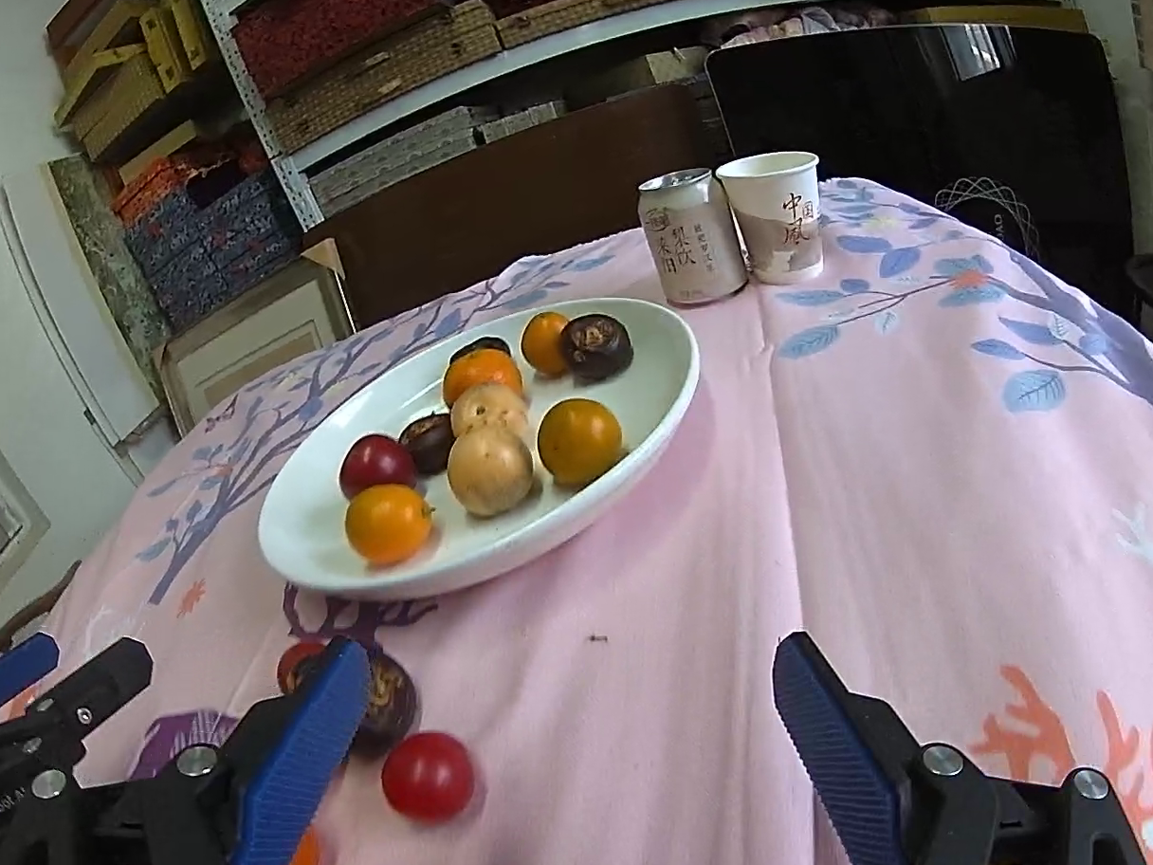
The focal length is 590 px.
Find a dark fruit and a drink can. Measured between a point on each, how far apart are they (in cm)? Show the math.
Dark fruit: at (598, 349), depth: about 32.9 cm
Drink can: at (683, 208), depth: about 35.7 cm
Difference across the image: about 12.3 cm
Depth difference = 35.7 - 32.9 = 2.8 cm
Distance = sqrt(difference across the image^2 + depth difference^2) = sqrt(12.3^2 + 2.8^2) = 12.6 cm
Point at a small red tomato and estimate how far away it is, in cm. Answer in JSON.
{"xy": [430, 773], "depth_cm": 15.6}
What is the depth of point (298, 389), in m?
0.576
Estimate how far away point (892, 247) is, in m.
0.350
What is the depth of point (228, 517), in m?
0.399
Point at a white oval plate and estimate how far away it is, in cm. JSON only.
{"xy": [303, 542], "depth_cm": 29.0}
